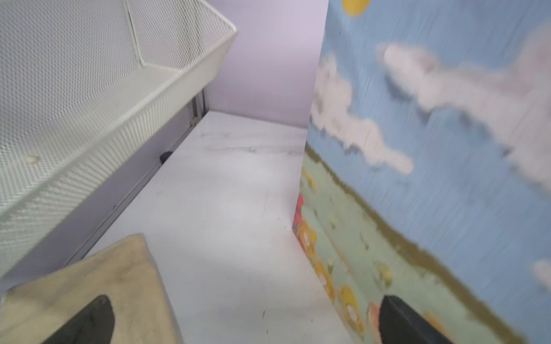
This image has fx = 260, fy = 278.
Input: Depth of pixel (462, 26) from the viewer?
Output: 4.3 in
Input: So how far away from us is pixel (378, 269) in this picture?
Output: 7.5 in
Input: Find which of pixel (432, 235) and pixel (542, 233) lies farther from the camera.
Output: pixel (432, 235)
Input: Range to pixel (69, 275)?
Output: 9.9 in
